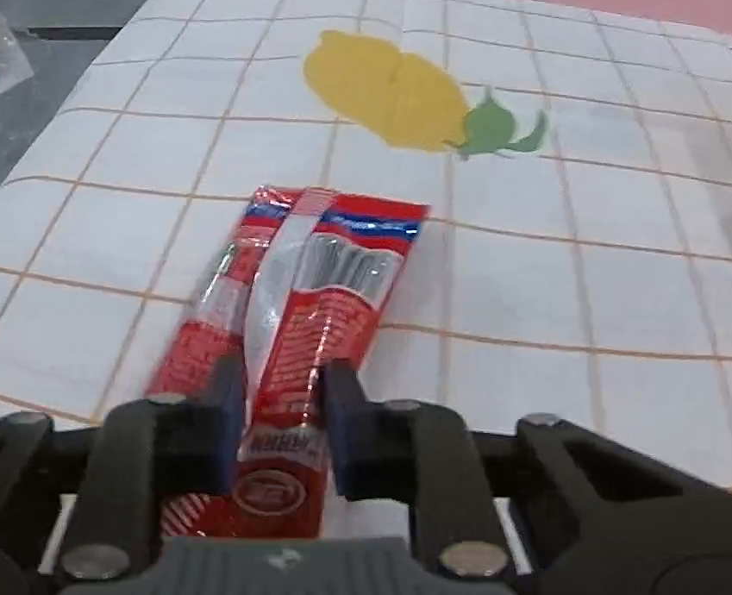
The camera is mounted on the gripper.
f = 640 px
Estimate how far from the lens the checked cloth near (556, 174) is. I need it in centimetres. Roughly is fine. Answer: I'd say 25 cm.
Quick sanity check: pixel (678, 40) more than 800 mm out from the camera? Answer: No
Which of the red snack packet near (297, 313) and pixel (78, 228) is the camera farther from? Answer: Pixel (78, 228) is farther.
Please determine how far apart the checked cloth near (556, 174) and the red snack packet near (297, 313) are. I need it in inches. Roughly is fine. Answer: About 6 in, straight-line.
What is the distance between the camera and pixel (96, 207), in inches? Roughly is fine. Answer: The camera is 9 in from pixel (96, 207).
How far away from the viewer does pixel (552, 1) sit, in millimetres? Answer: It's about 359 mm away.
